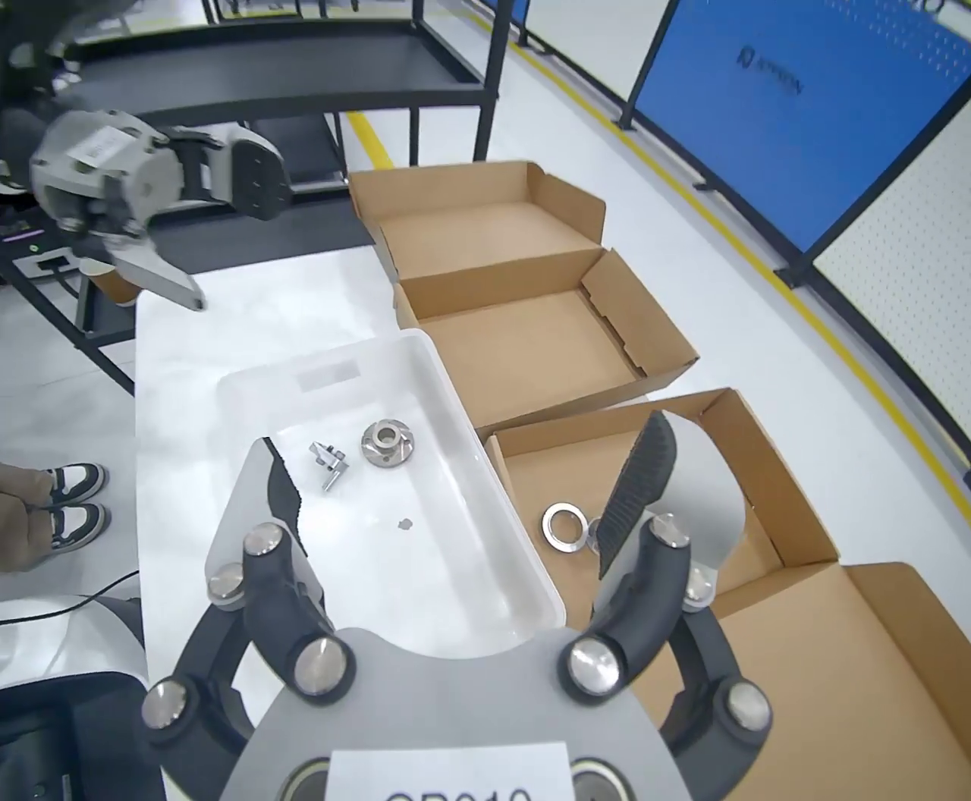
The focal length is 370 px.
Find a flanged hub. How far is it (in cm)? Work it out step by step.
Location: (387, 442)
Opposite edges: (361, 446), (413, 440)
Apparent size = √((413 − 361)² + (446 − 440)²) = 52 px
Real size ≈ 5.4 cm
Depth = focal length × real size / apparent size = 370 × 5.4 / 52 = 38.4 cm
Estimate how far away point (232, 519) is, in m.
0.086
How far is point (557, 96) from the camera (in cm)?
238.2
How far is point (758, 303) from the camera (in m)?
1.556
